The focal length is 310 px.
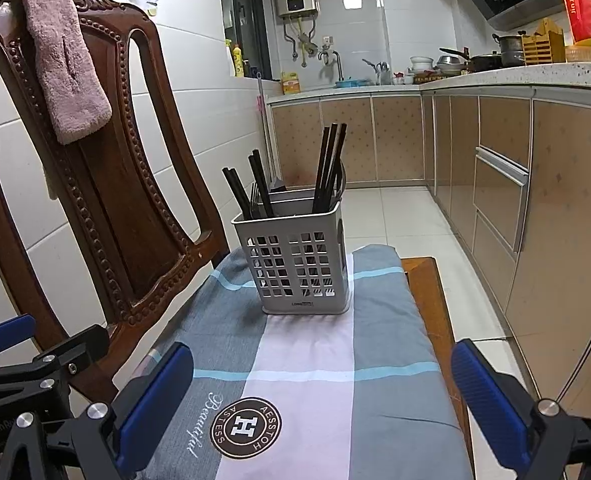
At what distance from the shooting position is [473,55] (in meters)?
1.723

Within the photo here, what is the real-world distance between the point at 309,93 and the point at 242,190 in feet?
6.533

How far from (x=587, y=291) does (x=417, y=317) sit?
1.290ft

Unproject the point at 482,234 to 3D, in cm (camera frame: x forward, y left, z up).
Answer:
(102.0, -70.7, 3.0)

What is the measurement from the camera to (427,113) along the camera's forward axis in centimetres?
189.8

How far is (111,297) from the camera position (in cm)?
33.6

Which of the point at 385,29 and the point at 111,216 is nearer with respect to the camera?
the point at 111,216

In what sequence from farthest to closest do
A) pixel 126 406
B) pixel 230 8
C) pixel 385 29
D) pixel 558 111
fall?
pixel 385 29 > pixel 230 8 > pixel 558 111 > pixel 126 406

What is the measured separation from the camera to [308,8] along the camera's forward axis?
216.1 cm

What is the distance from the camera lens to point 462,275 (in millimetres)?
1158

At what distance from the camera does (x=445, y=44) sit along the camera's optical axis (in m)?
1.871

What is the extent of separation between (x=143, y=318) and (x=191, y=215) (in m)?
0.923

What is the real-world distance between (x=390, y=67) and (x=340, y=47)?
553 millimetres

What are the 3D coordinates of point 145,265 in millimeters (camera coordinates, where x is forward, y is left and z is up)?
(409, 218, -34)

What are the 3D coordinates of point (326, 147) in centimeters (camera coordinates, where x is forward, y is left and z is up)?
(40.6, -4.0, 12.5)

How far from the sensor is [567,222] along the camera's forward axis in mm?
461

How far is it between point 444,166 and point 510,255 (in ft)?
3.020

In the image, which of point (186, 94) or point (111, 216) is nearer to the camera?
point (111, 216)

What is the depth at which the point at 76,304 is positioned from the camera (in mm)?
656

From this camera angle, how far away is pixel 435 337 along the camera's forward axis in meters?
0.353

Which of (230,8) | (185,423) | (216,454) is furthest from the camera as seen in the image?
(230,8)

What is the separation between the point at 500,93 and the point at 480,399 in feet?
3.219

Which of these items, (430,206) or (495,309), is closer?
(495,309)
